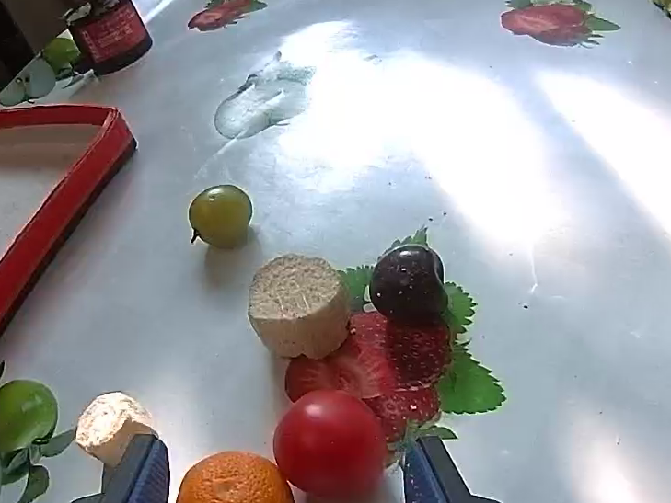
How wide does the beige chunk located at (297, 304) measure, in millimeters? 34
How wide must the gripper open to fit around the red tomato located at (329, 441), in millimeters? 33
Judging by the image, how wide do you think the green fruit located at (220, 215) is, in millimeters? 28
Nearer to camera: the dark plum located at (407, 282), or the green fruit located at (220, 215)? dark plum
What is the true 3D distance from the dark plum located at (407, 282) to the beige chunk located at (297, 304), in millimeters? 37
